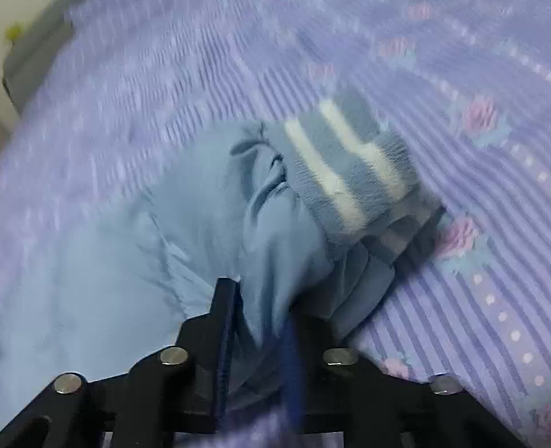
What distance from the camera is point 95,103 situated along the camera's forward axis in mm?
519

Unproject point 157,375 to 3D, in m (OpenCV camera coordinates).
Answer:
(-0.025, 0.034, 0.070)

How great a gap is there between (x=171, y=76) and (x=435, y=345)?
1.327 ft

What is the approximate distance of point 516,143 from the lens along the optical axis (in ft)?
0.440

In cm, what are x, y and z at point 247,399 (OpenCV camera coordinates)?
(-1.0, 6.7, 12.4)

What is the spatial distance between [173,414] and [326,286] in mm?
67

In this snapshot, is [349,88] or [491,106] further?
[349,88]

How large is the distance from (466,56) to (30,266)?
0.410 m

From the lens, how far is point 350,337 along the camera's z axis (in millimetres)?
129

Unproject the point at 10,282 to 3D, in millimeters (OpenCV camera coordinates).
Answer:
(-285, 70, 301)

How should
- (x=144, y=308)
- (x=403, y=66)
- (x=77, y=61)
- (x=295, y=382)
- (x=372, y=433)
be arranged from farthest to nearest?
(x=77, y=61)
(x=403, y=66)
(x=144, y=308)
(x=295, y=382)
(x=372, y=433)

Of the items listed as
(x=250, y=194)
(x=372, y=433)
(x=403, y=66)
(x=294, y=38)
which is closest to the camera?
(x=372, y=433)

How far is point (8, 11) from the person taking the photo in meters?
1.374

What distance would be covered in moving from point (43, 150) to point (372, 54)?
596mm

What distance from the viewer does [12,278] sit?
0.301 metres

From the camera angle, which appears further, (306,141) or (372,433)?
(306,141)

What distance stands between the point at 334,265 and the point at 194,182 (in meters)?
0.058

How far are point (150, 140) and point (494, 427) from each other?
13.26 inches

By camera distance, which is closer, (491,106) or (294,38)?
(491,106)

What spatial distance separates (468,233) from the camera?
129 mm

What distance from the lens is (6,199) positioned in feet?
1.695

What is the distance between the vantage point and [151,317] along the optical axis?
0.144 metres

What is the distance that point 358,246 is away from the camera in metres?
0.121
